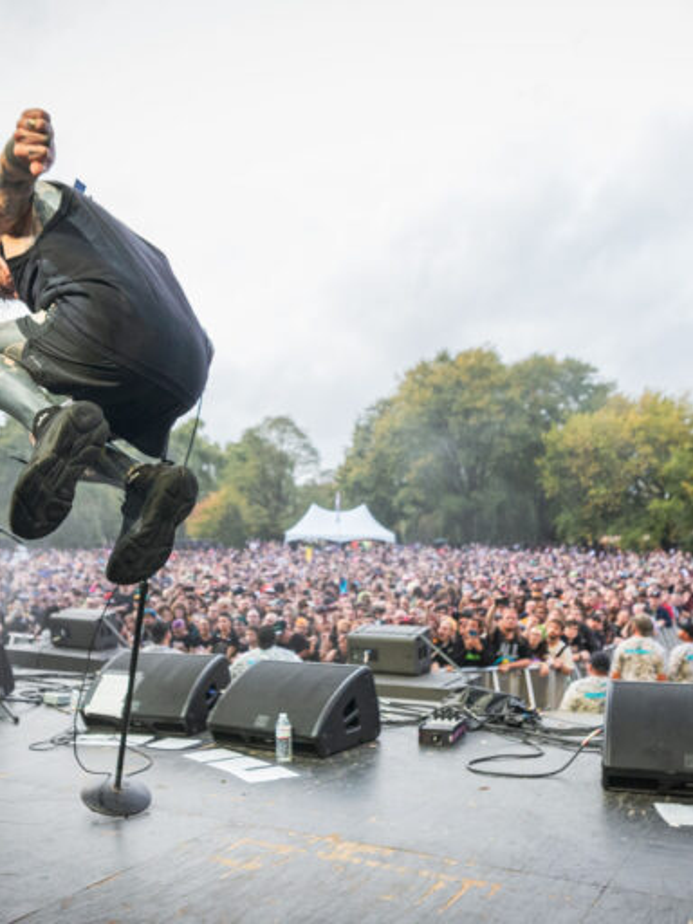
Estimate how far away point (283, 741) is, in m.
3.717
